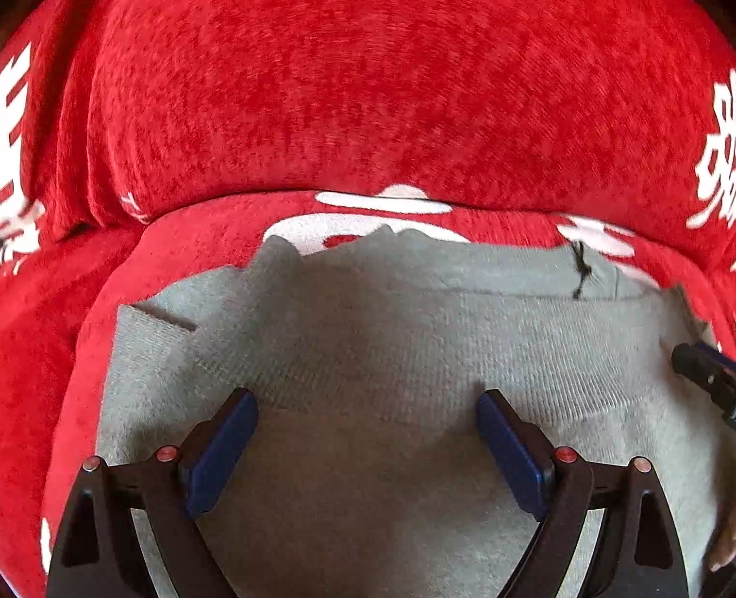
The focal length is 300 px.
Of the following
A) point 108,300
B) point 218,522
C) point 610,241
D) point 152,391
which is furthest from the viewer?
point 610,241

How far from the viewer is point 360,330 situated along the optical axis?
136 mm

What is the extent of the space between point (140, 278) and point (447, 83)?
0.237m

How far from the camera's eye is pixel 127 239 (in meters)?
0.235

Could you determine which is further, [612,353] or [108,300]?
[108,300]

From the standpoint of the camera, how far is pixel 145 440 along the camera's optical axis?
0.290 ft

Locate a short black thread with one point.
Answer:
(580, 268)

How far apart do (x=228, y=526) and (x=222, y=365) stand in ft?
0.216

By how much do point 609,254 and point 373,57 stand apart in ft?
0.768

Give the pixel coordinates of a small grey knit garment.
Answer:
[374,346]

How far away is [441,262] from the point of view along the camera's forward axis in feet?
0.548

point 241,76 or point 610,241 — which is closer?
point 241,76

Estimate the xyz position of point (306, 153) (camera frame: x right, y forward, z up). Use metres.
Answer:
(-0.039, 0.172, 0.093)

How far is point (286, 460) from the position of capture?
9.8 centimetres

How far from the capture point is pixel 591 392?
0.365ft

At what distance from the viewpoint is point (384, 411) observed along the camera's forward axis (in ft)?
0.371

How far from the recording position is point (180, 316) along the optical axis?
0.133 metres

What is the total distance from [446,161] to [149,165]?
0.713ft

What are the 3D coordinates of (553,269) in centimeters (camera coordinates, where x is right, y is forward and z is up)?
(12.1, 16.8, 2.0)
